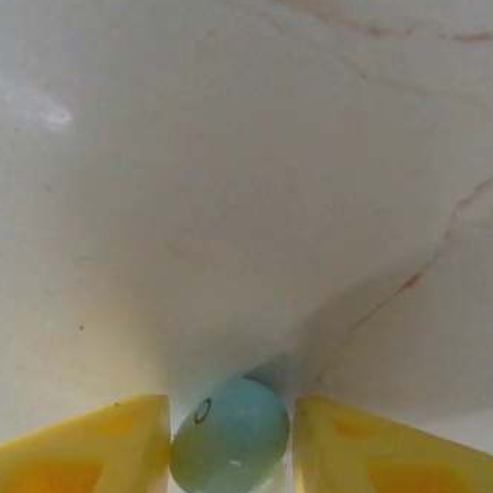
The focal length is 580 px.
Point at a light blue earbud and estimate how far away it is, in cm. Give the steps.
Location: (230, 440)
Edge pixels: (185, 489), (277, 398)
Apparent span = √((277 - 185)² + (489 - 398)²) = 129 px
Real span ≈ 1.9 cm
Distance = focal length · real span / apparent span = 580 · 1.9 / 129 = 8.5 cm
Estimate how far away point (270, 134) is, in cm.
7.0
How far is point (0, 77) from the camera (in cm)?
6.8
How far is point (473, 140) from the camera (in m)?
0.070
